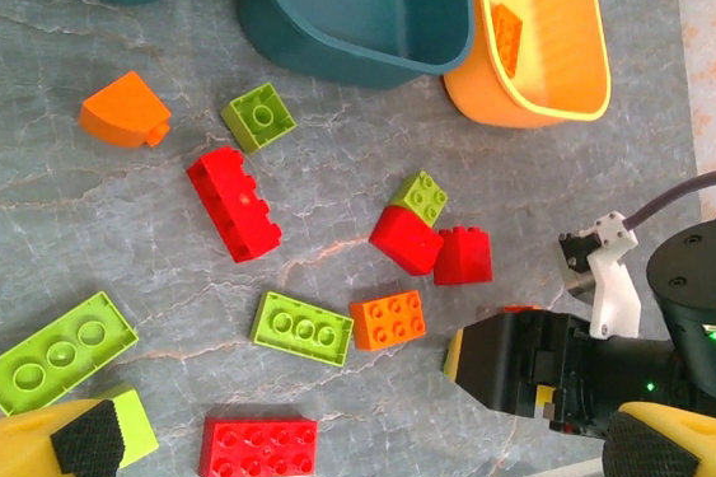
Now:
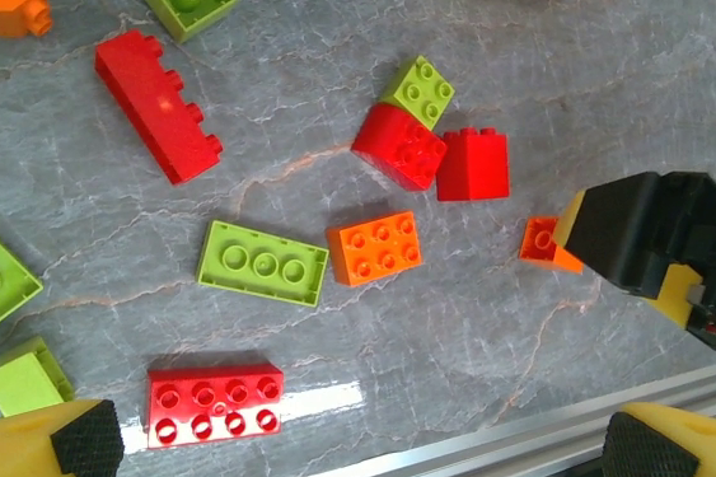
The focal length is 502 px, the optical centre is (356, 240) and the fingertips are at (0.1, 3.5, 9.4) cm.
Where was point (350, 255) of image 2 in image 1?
[371, 323]
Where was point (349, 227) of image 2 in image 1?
[369, 301]
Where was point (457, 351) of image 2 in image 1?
[452, 415]
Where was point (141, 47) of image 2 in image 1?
[231, 157]
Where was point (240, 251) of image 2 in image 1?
[286, 317]
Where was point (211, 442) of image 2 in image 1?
out of view
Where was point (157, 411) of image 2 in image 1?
[217, 450]
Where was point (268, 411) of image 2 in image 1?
[305, 455]
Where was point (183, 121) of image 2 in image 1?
[256, 212]
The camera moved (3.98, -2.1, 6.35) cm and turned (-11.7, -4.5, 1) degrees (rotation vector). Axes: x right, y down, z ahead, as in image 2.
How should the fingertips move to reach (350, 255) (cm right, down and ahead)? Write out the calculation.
Match in image 1: (371, 323)
Lens distortion: small
Without the rotation = (371, 323) rotated by (11.7, 4.5, -1) degrees = (411, 219)
Parallax in x = 411 - 350 = 61 px
Pixels from centre = 411 - 356 = 55 px
Depth = (focal length * move right - pixels from centre * move ahead) / parallax = (502 * 3.98 - 55 * 6.35) / 61 = (1997.96 - 349.25) / 61 = 1648.71 / 61 = 27.0 cm
Right of the camera = (x - centre x) * depth / focal length = (350 - 356) * 27.0 / 502 = -0.3 cm
Down from the camera = (y - centre y) * depth / focal length = (255 - 240) * 27.0 / 502 = 0.8 cm
From the fingertips = (right, down, depth) - fingertips = (-0.3, 0.8, 27.0) - (0.1, 3.5, 9.4) = (-0.4, -2.7, 17.6) cm
Between the fingers? no
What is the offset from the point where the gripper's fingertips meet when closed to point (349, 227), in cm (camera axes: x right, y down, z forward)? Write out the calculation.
Match in image 1: (369, 301)
Lens distortion: small
Without the rotation = (369, 301) rotated by (11.7, 4.5, -1) degrees = (409, 198)
Parallax in x = 409 - 349 = 60 px
Pixels from centre = 409 - 356 = 53 px
Depth = (focal length * move right - pixels from centre * move ahead) / parallax = (502 * 3.98 - 53 * 6.35) / 60 = (1997.96 - 336.55) / 60 = 1661.41 / 60 = 27.7 cm
Right of the camera = (x - centre x) * depth / focal length = (349 - 356) * 27.7 / 502 = -0.4 cm
Down from the camera = (y - centre y) * depth / focal length = (227 - 240) * 27.7 / 502 = -0.7 cm
From the fingertips = (right, down, depth) - fingertips = (-0.4, -0.7, 27.7) - (0.1, 3.5, 9.4) = (-0.5, -4.2, 18.3) cm
Between the fingers? no
